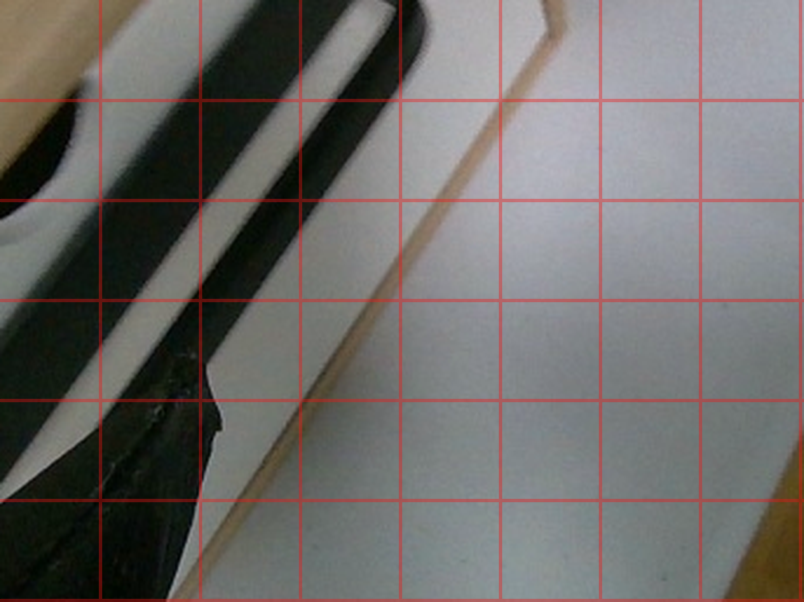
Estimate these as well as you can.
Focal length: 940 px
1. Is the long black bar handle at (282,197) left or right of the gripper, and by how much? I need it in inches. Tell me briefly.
Roughly 2.2 in to the left.
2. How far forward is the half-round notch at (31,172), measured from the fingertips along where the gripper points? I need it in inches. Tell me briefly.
3.5 in.
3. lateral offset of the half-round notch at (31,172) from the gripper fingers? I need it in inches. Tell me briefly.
It comes to 4.0 in to the left.
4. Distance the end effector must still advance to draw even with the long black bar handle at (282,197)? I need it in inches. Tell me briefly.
4.2 in forward.
